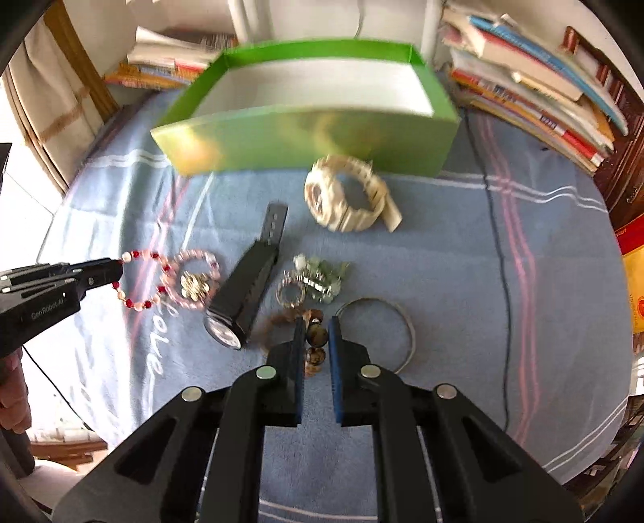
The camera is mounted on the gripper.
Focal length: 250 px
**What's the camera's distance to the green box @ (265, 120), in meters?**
Around 0.168 meters.

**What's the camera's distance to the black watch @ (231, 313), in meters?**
Around 0.144 meters.

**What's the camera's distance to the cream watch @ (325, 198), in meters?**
Around 0.168 meters.

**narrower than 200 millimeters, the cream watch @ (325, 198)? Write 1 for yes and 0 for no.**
1

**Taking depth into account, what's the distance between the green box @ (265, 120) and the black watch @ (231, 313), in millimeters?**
It's about 144 millimeters.

